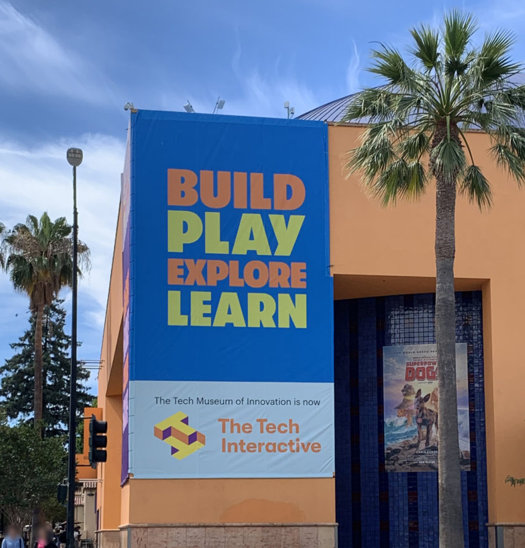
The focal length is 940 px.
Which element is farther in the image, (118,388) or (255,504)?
(118,388)

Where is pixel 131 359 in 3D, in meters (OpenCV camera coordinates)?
(-3.43, 2.26, 24.76)

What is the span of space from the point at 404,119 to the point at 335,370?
10.3 meters

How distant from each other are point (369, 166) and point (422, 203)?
576 centimetres

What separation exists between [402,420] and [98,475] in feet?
96.2

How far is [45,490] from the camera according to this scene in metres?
31.9

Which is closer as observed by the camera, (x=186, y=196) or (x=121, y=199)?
(x=186, y=196)

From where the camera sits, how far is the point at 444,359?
68.3 ft

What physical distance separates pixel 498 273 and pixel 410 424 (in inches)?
207

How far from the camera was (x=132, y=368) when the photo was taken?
81.2 feet

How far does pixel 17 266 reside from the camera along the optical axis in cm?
4391

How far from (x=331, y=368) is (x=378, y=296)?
4.45 metres

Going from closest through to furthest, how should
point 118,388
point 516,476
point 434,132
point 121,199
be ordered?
point 434,132 → point 516,476 → point 121,199 → point 118,388

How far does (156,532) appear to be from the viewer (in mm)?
24224

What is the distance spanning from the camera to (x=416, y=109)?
72.1 feet

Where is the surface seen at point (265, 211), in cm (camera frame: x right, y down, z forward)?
(8, -173, 2625)

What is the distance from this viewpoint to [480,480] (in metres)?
27.6

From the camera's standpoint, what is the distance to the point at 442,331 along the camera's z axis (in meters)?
21.0

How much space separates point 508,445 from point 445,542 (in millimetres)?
7279

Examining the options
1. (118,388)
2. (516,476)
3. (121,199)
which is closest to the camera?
(516,476)

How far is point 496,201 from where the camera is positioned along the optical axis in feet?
89.9

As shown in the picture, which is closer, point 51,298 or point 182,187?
point 182,187

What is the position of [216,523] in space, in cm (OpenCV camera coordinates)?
(-119, 649, 2450)
